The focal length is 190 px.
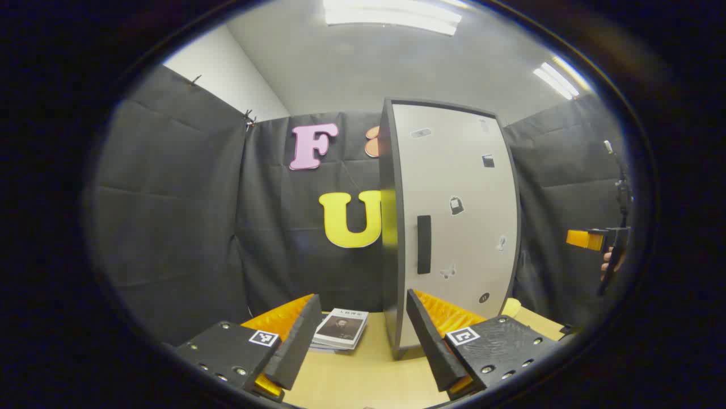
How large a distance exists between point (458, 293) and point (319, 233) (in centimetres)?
74.9

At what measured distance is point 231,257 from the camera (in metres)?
0.779

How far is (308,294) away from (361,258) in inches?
16.18

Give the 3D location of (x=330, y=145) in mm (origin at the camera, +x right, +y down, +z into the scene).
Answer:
(-195, -438, 1058)

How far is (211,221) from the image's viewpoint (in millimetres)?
694

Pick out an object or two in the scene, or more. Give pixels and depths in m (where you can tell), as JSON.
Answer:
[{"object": "table", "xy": [363, 380]}, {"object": "book", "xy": [342, 329], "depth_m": 0.589}]

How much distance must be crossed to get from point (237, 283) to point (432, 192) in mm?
1068

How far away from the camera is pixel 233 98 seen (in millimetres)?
1124

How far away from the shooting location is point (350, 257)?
93.4cm

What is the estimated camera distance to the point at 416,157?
0.433 m

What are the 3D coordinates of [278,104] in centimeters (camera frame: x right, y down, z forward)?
(-124.6, -176.3, 209.3)

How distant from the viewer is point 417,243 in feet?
1.368

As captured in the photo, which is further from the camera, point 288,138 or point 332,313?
point 288,138

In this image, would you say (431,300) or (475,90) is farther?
(475,90)

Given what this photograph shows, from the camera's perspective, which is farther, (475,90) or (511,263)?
(475,90)

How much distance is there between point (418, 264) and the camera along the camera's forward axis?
386 mm

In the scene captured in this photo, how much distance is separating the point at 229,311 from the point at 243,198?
0.757m

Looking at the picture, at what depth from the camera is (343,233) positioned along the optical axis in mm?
946
